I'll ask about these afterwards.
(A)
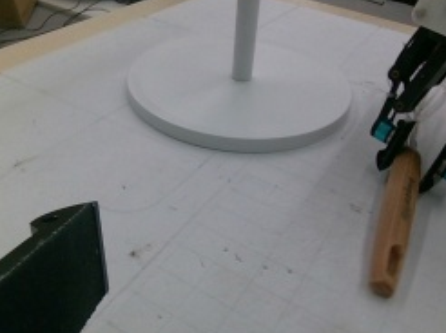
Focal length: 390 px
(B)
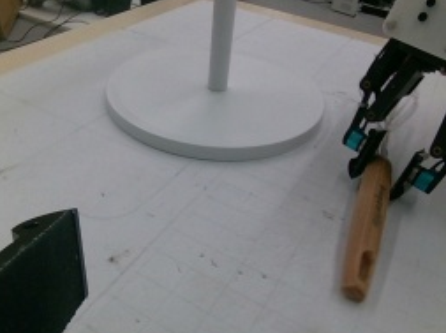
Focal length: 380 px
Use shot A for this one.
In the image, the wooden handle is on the right.
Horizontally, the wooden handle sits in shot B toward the right.
